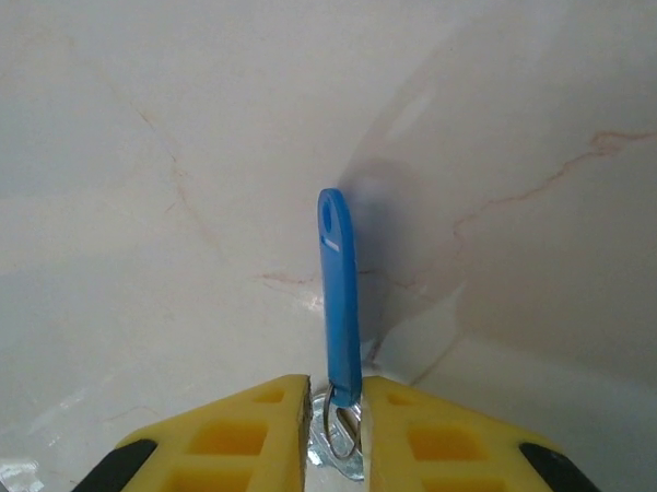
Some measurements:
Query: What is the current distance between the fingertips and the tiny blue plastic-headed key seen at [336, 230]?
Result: Roughly 1.4 in.
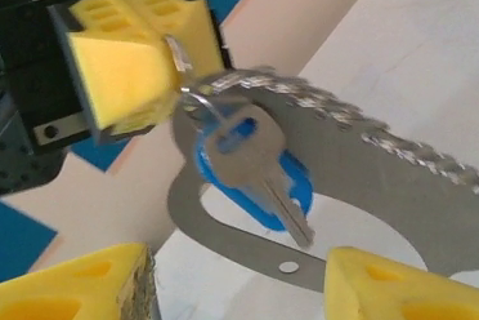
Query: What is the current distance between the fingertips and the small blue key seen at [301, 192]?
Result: Roughly 2.7 in.
